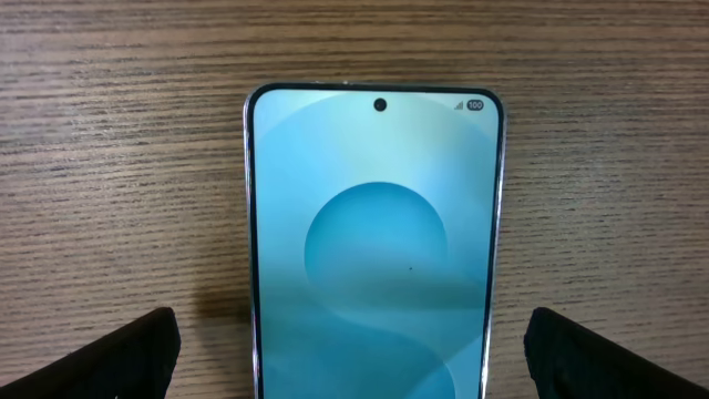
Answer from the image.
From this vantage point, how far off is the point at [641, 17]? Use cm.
11.1

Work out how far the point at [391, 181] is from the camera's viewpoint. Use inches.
3.9

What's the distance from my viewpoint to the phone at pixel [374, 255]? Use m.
0.103

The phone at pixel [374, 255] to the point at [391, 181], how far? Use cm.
2.2

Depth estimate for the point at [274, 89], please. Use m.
0.094

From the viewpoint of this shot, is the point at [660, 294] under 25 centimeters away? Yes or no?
Yes

